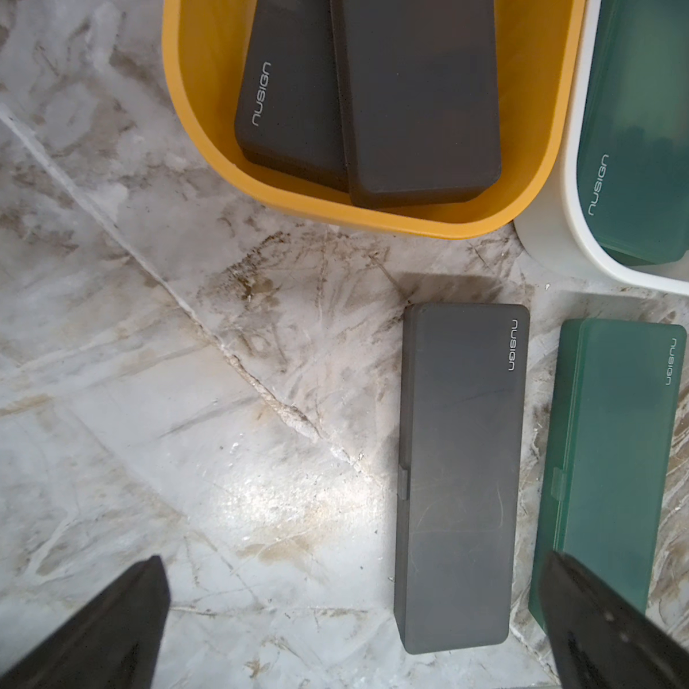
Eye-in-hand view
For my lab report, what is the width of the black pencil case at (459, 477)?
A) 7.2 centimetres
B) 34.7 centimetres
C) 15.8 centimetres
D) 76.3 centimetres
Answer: A
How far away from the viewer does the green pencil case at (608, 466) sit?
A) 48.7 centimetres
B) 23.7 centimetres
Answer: B
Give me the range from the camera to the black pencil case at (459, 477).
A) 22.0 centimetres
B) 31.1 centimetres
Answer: A
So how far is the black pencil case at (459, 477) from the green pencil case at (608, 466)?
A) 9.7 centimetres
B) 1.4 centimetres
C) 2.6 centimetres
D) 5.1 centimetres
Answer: A
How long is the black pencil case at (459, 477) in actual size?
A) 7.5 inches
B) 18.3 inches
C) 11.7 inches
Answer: A
